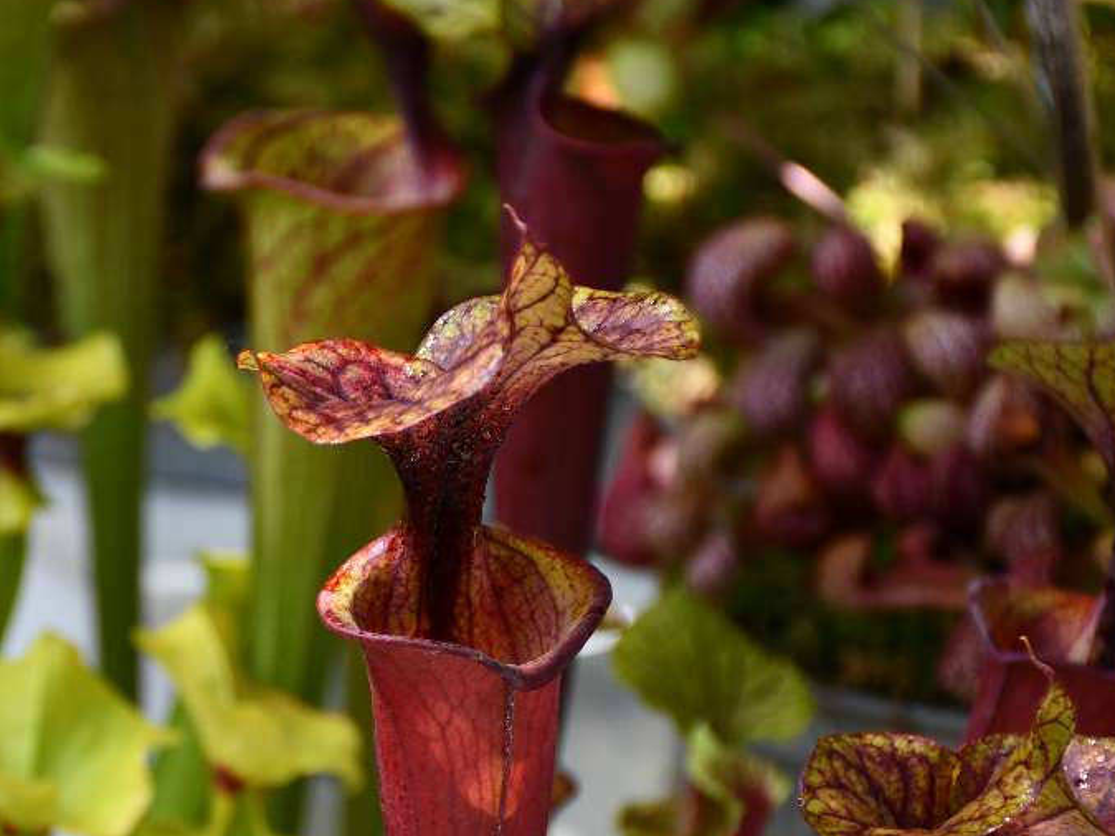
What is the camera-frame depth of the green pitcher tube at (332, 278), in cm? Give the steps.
Opposite edges: (265, 113), (317, 697)
Real size across the line of sight ~ 14.5 cm
Size in the image = sqrt((317 - 265)**2 + (697 - 113)**2) = 586 px
Focal length ~ 5030 px
Depth = focal length * real size / size in the image = 5030 * 14.5 / 586 = 124.5 cm
